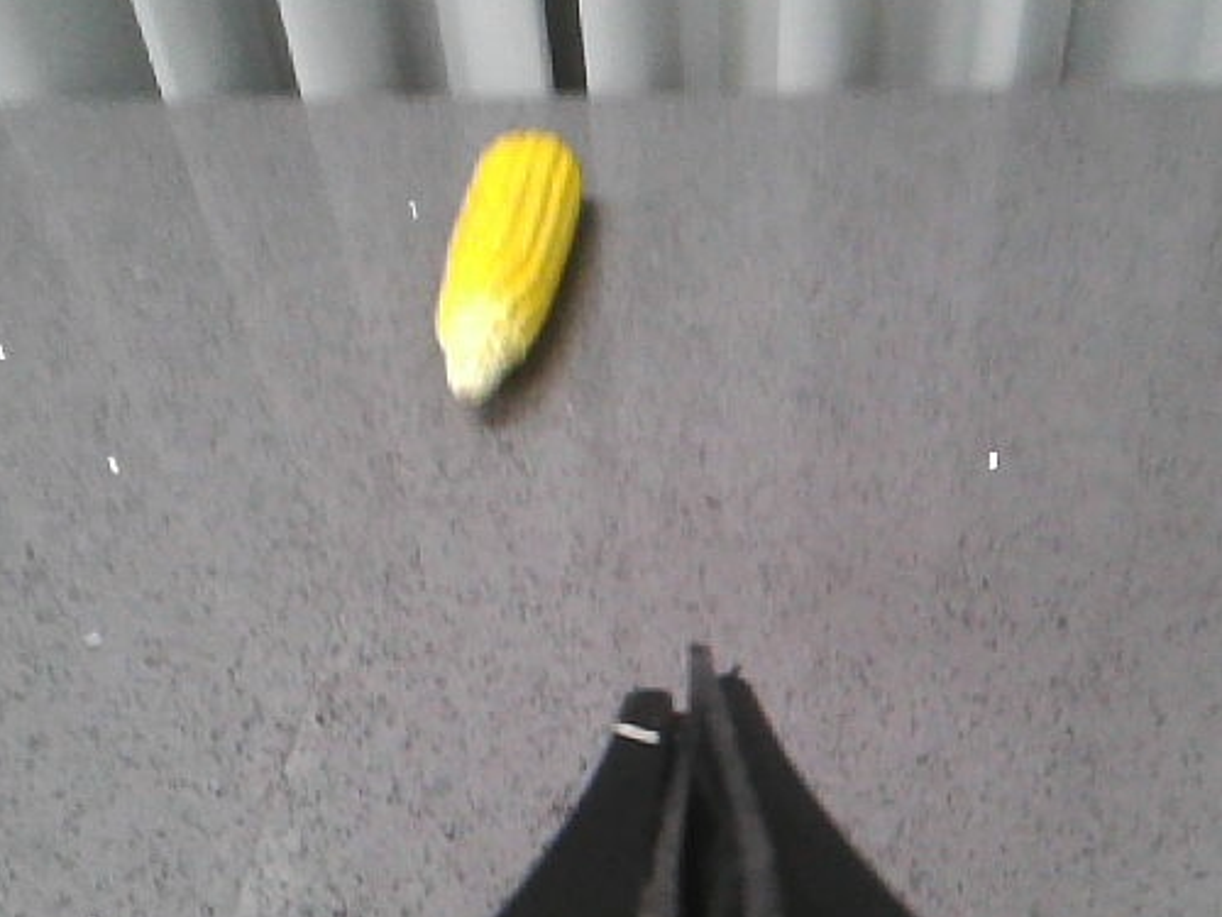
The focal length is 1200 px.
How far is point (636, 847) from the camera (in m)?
0.083
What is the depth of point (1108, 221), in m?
0.574
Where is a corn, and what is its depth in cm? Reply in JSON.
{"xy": [514, 233], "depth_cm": 50.6}
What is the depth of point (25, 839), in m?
0.342
